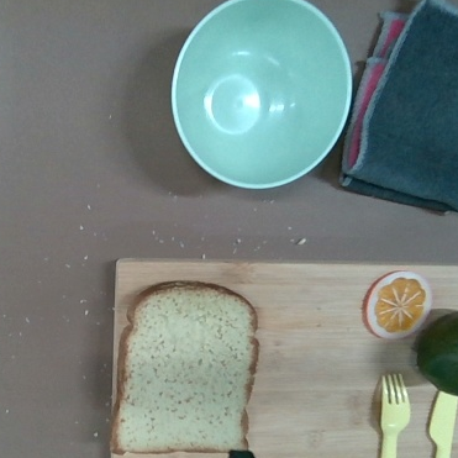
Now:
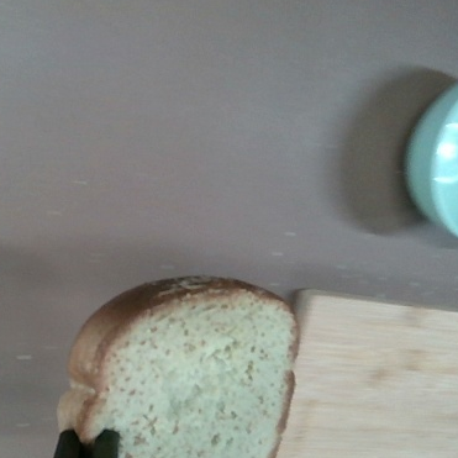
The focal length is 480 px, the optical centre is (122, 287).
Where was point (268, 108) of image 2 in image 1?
[37, 91]
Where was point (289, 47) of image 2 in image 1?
[43, 33]
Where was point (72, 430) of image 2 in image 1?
on the gripper
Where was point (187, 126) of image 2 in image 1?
out of view
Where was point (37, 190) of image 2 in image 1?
out of view
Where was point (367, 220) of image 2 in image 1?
[168, 183]
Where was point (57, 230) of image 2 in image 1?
out of view
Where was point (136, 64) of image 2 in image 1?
out of view
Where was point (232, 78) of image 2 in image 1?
out of view
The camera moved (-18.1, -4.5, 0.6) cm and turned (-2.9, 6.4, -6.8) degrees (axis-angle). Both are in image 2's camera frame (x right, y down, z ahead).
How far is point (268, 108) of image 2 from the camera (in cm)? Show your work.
Match in image 1: (37, 91)
Lens distortion: small
With the camera's turn undone = (37, 91) rotated by (2.9, -6.4, 6.8) degrees = (5, 44)
Disparity in x = 5 - 268 = -263 px
Pixels from centre = 5 - 122 = -117 px
Depth = (focal length * move right - pixels from centre * move ahead) / disparity = (480 * (-18.1) - (-117) * 0.6) / (-263) = (-8688 - (-70.2)) / (-263) = -8617.8 / (-263) = 32.8 cm
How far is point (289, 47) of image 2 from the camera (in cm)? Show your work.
Match in image 1: (43, 33)
Lens distortion: small
With the camera's turn undone = (43, 33) rotated by (2.9, -6.4, 6.8) degrees = (18, -16)
Disparity in x = 18 - 289 = -271 px
Pixels from centre = 18 - 122 = -104 px
Depth = (focal length * move right - pixels from centre * move ahead) / disparity = (480 * (-18.1) - (-104) * 0.6) / (-271) = (-8688 - (-62.4)) / (-271) = -8625.6 / (-271) = 31.8 cm
